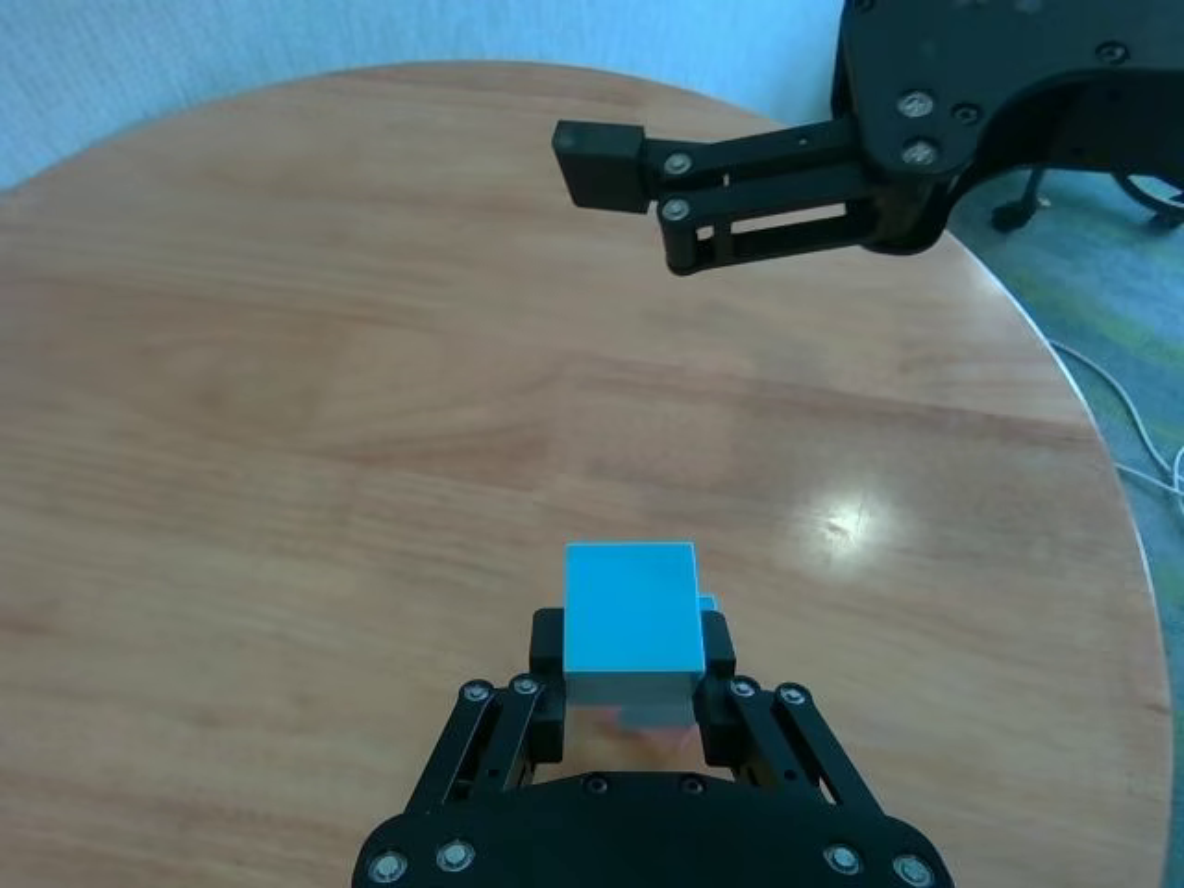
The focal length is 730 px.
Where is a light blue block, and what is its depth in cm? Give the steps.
Pixel: (631, 620)
Endpoints: (634, 542), (634, 705)
Apparent span = 705 - 542 = 163 px
Actual span ~ 3.7 cm
Distance = focal length * actual span / apparent span = 730 * 3.7 / 163 = 16.6 cm
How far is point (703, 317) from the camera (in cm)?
34.9
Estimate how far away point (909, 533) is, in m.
0.288
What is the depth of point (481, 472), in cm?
30.3
